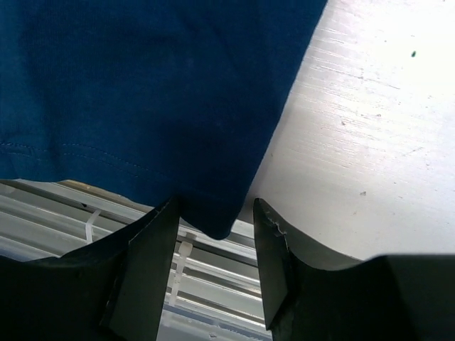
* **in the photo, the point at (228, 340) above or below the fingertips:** below
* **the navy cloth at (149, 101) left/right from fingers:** left 2.9 cm
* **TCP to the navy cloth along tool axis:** 2.3 cm
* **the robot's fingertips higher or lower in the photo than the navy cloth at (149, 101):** lower
